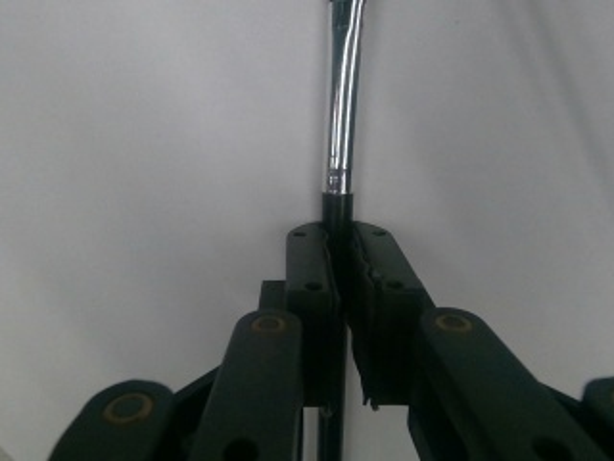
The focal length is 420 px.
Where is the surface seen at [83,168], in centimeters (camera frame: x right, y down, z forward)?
(-5.6, -1.6, 10.3)

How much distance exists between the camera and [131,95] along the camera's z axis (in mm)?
98

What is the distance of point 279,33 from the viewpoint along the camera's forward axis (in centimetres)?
9.5

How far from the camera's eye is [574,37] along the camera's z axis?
9.5 centimetres

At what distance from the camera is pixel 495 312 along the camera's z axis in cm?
11.4

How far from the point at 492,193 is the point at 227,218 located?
0.067 m

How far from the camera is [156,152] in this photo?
0.335 feet

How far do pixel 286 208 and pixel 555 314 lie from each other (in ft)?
0.258

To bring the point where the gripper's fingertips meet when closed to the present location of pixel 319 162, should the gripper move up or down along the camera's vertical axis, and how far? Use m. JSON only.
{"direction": "up", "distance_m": 0.023}

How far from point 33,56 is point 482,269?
123 millimetres

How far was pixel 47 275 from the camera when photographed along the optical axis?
111mm

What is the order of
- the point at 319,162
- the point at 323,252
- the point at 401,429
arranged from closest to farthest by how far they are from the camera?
the point at 323,252 < the point at 319,162 < the point at 401,429

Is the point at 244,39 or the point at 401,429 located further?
the point at 401,429

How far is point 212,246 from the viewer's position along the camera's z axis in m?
0.109

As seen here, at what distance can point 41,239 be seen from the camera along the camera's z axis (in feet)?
0.356

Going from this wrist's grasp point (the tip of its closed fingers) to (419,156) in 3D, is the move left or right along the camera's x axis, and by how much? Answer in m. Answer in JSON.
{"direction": "right", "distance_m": 0.021}

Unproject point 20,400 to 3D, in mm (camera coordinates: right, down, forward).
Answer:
(-86, 51, 123)

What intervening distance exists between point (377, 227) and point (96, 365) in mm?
89

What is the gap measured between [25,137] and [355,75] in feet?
0.269

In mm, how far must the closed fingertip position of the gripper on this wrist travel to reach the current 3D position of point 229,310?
32

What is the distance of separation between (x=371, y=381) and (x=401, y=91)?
6.5 centimetres

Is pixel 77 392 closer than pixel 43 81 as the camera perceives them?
No

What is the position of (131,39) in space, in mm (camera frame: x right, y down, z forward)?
(-41, -44, 95)

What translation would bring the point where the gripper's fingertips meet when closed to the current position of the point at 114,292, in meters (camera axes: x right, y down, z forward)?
(-0.059, 0.011, 0.000)

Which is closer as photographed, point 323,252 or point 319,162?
point 323,252

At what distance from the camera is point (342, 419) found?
10.5 cm

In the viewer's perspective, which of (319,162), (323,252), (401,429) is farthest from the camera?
(401,429)
